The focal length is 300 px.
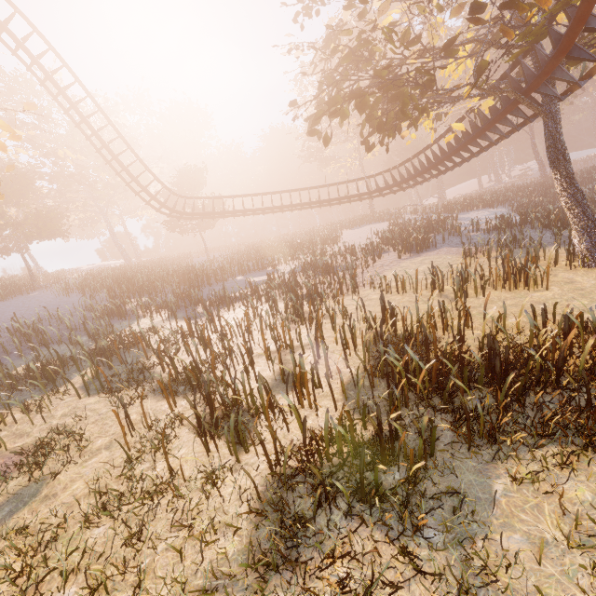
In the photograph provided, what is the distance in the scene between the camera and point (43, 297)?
2588 centimetres

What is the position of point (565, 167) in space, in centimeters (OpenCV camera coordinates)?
(994, -486, 1106)

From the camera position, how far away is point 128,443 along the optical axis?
6988 millimetres

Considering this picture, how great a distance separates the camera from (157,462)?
6.23m

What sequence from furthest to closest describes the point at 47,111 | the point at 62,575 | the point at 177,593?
the point at 47,111 > the point at 62,575 > the point at 177,593

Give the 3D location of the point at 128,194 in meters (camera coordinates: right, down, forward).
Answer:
(-28.57, -17.55, 50.38)

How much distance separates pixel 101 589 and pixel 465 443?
583cm

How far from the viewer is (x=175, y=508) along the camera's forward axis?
5.08 metres

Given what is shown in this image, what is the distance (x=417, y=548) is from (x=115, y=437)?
7.00 meters

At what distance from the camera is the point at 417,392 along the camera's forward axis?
596 centimetres

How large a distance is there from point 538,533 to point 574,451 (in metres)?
1.62

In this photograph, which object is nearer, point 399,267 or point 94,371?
point 94,371

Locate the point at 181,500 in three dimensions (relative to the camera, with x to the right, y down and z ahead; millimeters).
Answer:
(-2047, 3547, 5219)

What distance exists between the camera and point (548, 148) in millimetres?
11219

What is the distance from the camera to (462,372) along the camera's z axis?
6.88 metres

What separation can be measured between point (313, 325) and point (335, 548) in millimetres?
7913

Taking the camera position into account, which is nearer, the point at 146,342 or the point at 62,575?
the point at 62,575

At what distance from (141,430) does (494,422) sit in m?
7.73

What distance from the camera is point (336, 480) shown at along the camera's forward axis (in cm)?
459

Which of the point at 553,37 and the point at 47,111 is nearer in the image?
the point at 553,37

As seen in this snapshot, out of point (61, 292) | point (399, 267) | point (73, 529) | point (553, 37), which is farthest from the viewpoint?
point (61, 292)

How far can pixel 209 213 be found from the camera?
26703 mm

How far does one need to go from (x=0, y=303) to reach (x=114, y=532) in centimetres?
3127
